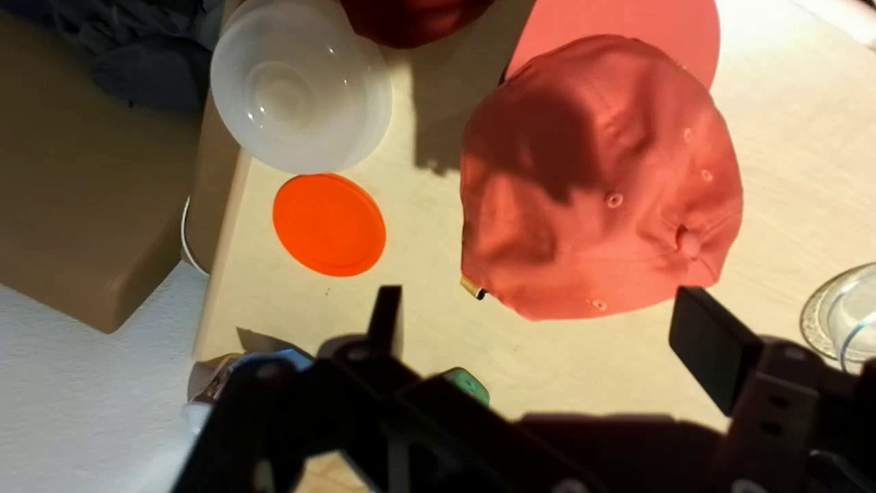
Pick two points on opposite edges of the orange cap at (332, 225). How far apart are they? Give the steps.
Real span ≈ 14.9 cm
Opposite edges: (274, 225), (384, 225)
Span in the image = 384 - 274 = 110 px
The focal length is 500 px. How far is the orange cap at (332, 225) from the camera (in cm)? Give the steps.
Depth = focal length × real span / span in the image = 500 × 14.9 / 110 = 67.7 cm
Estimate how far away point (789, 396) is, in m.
0.093
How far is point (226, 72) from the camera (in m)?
0.506
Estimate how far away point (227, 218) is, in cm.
67.2
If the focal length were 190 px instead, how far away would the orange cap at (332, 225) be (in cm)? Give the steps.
Depth = focal length × real span / span in the image = 190 × 14.9 / 110 = 25.7 cm
